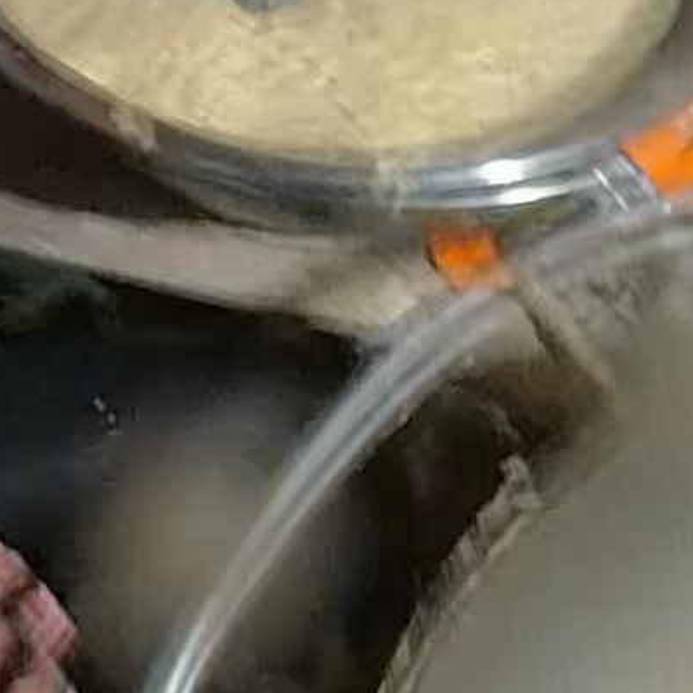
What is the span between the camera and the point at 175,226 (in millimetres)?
743

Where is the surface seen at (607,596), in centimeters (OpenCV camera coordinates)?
(10.5, 10.1, 42.1)

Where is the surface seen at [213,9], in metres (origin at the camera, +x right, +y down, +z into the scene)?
(-0.092, -0.232, 0.704)

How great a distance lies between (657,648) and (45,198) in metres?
0.54

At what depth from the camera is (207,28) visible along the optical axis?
700 millimetres

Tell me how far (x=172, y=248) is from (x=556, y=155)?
298 mm

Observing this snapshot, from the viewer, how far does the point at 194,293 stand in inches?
29.08

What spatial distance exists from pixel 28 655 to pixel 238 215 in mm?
332

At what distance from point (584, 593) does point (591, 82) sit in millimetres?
408

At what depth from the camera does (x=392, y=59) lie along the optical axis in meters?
0.70

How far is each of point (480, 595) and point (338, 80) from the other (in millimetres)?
395

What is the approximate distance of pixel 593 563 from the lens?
42.8 cm

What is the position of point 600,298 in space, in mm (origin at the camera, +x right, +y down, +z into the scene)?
(180, -34, 740)

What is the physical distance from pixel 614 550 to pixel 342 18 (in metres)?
0.44

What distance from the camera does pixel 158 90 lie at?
0.67 meters

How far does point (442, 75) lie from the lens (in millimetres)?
704

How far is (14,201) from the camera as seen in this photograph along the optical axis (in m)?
0.75

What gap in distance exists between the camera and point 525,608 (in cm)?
41.7
